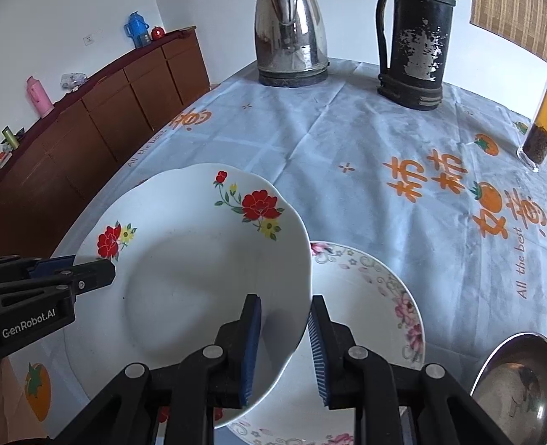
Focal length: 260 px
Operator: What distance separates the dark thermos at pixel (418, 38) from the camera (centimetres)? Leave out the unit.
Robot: 29.6
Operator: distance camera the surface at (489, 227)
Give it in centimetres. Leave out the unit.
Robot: 23.6
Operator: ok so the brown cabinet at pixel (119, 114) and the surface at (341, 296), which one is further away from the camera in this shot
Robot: brown cabinet at pixel (119, 114)
